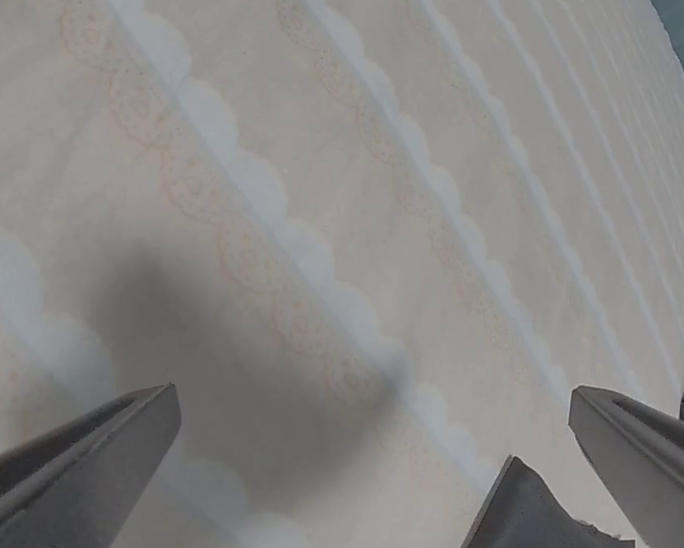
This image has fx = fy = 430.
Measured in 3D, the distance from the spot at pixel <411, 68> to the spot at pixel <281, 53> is 7.2cm.
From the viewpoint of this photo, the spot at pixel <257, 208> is 13.9cm away.
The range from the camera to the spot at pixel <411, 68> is 18.8cm.
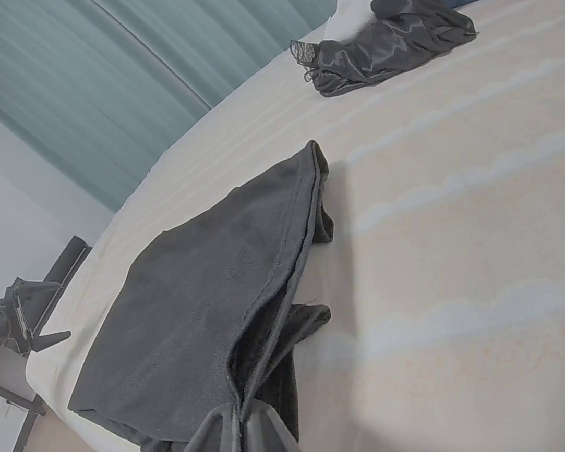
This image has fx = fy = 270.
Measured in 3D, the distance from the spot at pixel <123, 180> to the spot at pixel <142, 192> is 148.5cm.
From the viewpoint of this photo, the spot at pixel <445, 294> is 10.3cm away.
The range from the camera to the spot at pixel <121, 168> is 208.7cm.
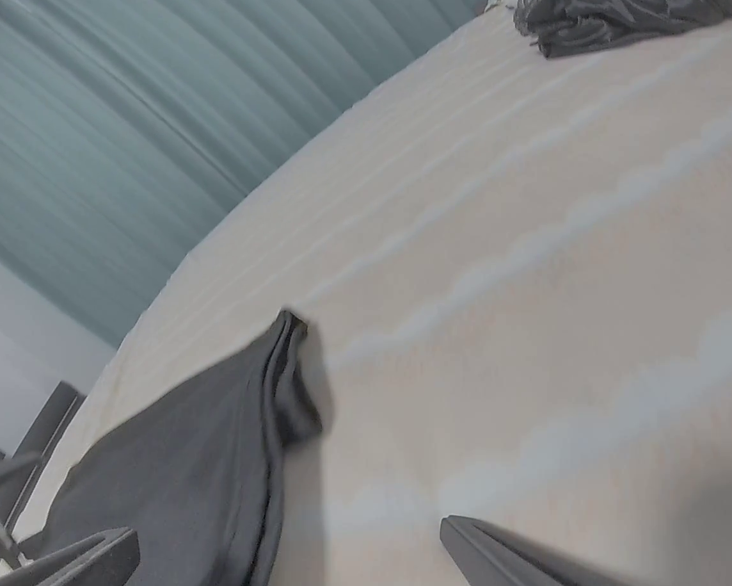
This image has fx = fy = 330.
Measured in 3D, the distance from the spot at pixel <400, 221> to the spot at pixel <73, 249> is 223.9cm.
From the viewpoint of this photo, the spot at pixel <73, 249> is 155.7cm away.
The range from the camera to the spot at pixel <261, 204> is 76.7cm.
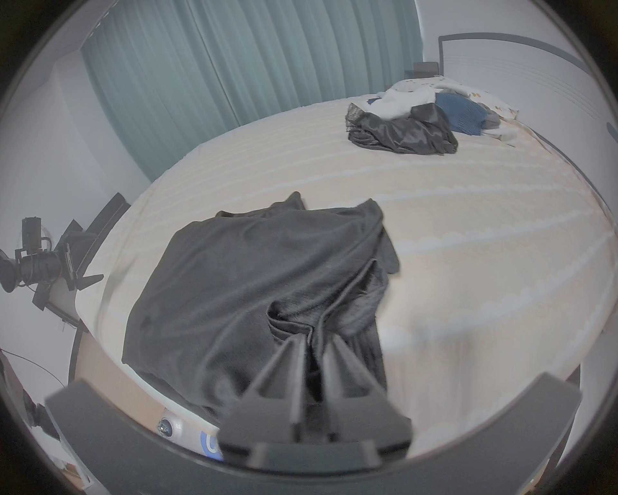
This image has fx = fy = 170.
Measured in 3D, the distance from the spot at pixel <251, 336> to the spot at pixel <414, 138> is 35.6cm.
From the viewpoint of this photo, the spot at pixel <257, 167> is 34.6cm away.
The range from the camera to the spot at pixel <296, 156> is 33.1cm.
